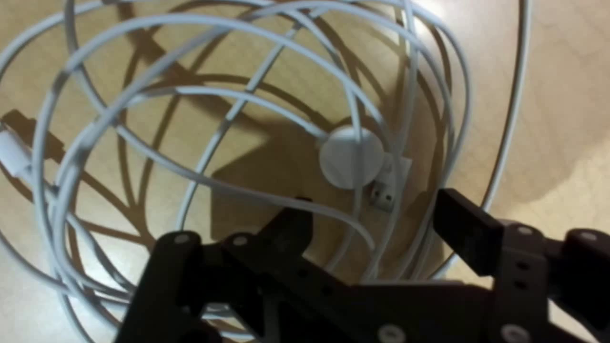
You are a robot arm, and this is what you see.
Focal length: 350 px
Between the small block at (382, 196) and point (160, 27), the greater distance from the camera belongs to the small block at (382, 196).
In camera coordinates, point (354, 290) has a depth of 86 millimeters.
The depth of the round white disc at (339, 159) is 157 millimeters.
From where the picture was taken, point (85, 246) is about 151 millimeters away.
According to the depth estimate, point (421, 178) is 170 millimeters from the camera.
